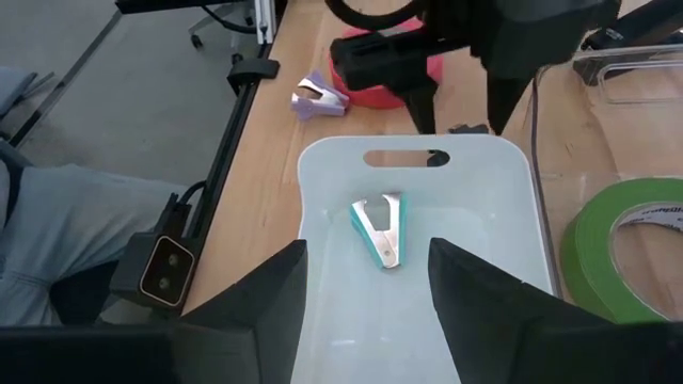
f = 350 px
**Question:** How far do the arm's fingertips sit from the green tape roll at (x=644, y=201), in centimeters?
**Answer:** 22.6cm.

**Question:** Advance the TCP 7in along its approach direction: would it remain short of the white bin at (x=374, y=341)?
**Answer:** No.

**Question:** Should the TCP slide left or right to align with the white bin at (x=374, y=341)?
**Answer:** Right.

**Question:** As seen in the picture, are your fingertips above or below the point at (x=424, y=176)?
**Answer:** Below.

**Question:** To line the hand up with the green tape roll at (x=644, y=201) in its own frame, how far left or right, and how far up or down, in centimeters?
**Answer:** Right by 19.2cm; down by 2.8cm.

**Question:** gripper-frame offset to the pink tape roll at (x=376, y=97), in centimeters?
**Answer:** Right by 2.6cm; up by 2.6cm; forward by 25.3cm.

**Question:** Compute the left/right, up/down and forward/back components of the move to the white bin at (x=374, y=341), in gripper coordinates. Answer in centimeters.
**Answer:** Right by 1.3cm; down by 11.8cm; forward by 8.6cm.

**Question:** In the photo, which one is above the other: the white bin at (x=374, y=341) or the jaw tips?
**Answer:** The jaw tips.

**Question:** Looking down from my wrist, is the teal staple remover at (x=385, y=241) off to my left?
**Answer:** No.

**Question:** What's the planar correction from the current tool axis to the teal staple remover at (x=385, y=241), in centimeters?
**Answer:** Right by 2.4cm; down by 6.5cm.

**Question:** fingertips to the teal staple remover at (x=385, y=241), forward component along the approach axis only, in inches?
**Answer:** 5.1in.

